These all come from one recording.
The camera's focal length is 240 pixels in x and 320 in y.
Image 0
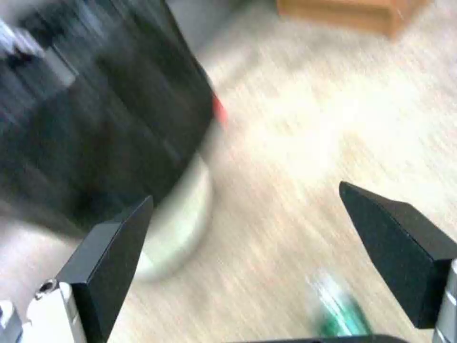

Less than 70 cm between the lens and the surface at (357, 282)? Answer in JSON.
{"result": true}
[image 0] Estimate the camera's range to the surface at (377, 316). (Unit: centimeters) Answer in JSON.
{"result_cm": 29.5}
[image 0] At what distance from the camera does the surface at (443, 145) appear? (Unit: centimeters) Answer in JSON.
{"result_cm": 40.1}
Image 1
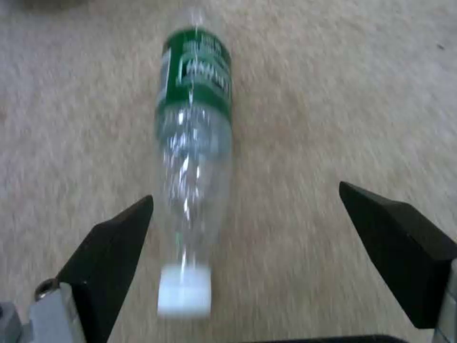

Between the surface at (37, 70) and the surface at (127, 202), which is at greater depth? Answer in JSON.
{"result": "surface at (37, 70)"}
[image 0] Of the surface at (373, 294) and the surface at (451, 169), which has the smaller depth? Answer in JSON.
{"result": "surface at (373, 294)"}
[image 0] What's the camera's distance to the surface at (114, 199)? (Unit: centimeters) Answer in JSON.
{"result_cm": 24.3}
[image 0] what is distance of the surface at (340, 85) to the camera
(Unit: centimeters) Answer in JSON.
{"result_cm": 56.0}
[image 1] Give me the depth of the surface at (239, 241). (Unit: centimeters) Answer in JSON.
{"result_cm": 17.8}
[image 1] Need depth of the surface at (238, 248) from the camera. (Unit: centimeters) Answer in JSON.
{"result_cm": 17.6}
